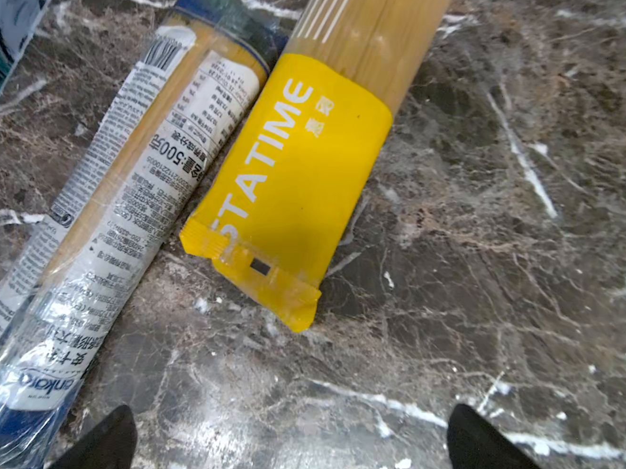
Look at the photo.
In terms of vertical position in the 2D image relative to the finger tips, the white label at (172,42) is further up.
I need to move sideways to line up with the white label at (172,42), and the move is 6.5 cm to the left.
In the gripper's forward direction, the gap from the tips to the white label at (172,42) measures 15.6 cm.
